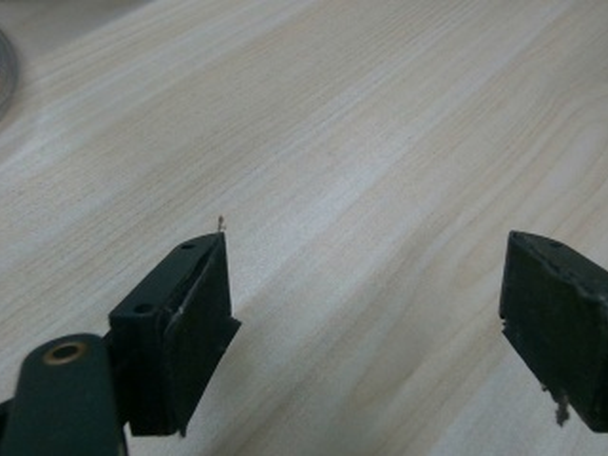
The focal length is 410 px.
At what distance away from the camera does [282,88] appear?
160mm

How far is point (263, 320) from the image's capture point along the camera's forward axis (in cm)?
12.2

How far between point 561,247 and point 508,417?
58 mm

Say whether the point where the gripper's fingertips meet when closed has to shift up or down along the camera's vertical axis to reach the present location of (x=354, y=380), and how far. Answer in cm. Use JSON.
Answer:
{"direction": "down", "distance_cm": 3.5}

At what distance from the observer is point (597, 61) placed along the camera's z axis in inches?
7.00

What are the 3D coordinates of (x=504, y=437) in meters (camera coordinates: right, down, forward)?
(0.055, 0.058, 0.109)

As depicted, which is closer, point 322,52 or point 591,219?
point 591,219

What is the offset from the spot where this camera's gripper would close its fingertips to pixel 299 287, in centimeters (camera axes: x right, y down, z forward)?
(-1.9, 1.1, 1.4)

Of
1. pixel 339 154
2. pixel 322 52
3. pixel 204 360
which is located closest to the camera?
pixel 204 360

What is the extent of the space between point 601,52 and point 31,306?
245 millimetres

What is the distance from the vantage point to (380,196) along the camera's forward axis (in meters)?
0.141

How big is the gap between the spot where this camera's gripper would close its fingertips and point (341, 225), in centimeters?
2.6

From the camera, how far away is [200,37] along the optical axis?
0.170 meters

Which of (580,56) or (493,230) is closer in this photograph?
(493,230)

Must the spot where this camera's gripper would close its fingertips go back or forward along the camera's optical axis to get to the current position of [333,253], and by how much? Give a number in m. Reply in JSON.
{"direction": "forward", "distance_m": 0.019}

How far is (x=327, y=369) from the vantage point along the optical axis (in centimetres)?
11.6

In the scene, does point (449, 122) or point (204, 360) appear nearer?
point (204, 360)

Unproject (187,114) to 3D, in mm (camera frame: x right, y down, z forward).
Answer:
(-42, -41, 153)

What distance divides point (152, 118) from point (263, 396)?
10.2 centimetres

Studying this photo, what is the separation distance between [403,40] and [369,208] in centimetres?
8.6

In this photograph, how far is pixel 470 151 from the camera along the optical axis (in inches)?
5.99

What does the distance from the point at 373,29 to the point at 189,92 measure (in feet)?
0.276

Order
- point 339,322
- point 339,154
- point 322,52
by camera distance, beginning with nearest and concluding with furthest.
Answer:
point 339,322 → point 339,154 → point 322,52

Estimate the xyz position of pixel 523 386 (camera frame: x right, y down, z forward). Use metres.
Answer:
(0.064, 0.046, 0.115)

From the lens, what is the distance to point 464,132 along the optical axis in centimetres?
15.6

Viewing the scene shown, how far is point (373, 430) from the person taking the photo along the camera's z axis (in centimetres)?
11.0

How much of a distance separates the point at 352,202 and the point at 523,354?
0.236ft
